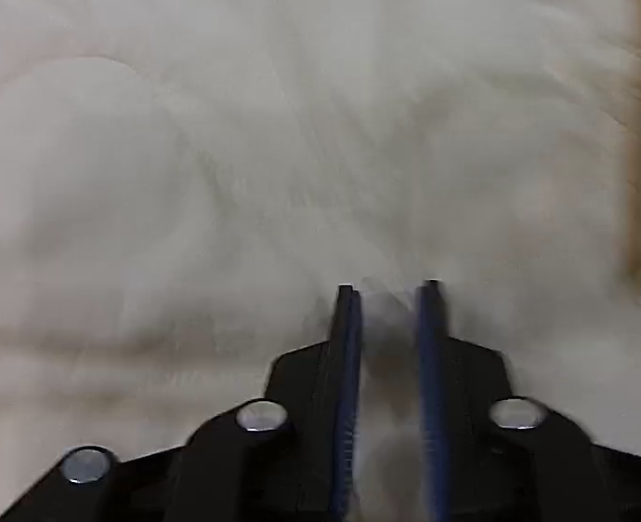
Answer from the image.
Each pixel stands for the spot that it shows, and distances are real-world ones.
distance from point (586,321) to point (581,141) is roughly 0.055 m
Measured from the camera, point (490,8) is 0.172 m away.
The estimated depth of point (586,321) from the camera is 0.127 m.
